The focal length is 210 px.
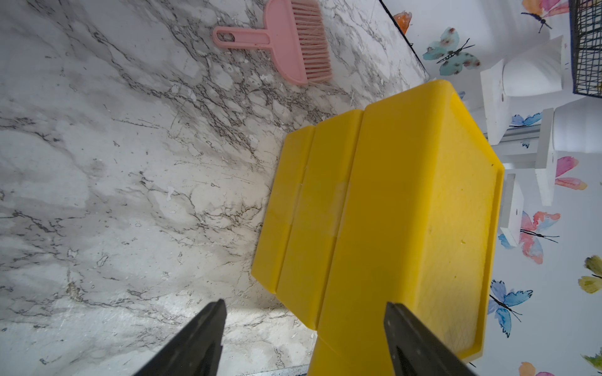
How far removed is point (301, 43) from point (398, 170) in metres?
0.283

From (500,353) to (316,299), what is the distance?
31.25 inches

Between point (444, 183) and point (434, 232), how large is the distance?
0.109ft

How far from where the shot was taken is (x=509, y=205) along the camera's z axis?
1.825 feet

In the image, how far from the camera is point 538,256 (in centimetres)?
60.4

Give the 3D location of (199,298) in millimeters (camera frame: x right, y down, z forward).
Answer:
(-130, 125, 264)

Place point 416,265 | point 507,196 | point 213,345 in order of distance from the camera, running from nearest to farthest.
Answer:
1. point 213,345
2. point 416,265
3. point 507,196

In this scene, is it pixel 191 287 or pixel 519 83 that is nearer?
pixel 191 287

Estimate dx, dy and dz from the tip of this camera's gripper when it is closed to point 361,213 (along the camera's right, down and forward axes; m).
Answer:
(0.045, -0.034, 0.070)

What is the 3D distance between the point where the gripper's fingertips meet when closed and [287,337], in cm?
30.3

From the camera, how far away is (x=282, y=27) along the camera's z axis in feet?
1.019

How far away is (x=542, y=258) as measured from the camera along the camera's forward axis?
1.962 feet

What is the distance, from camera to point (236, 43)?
275mm

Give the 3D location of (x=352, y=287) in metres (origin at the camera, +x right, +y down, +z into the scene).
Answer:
(0.035, 0.065, 0.152)

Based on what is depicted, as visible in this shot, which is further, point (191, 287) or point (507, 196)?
point (507, 196)

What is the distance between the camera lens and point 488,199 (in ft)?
0.712

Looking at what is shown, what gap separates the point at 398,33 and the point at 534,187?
1.986ft

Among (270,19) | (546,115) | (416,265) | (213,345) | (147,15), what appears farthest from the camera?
(546,115)

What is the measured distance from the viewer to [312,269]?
7.59 inches

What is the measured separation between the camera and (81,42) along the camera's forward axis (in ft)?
0.646

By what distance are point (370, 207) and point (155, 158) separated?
231 millimetres

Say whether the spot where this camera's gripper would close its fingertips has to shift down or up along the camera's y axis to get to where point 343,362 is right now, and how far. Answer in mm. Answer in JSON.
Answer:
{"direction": "down", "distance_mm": 60}

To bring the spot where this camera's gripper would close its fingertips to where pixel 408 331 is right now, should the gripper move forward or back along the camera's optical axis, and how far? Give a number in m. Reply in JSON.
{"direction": "back", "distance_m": 0.021}

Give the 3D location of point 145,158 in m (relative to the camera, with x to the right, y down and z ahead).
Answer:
(-0.171, -0.033, 0.227)

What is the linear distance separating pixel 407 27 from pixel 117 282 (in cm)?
71.2

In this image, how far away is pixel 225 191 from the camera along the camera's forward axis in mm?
278

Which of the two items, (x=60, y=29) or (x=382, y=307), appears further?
(x=60, y=29)
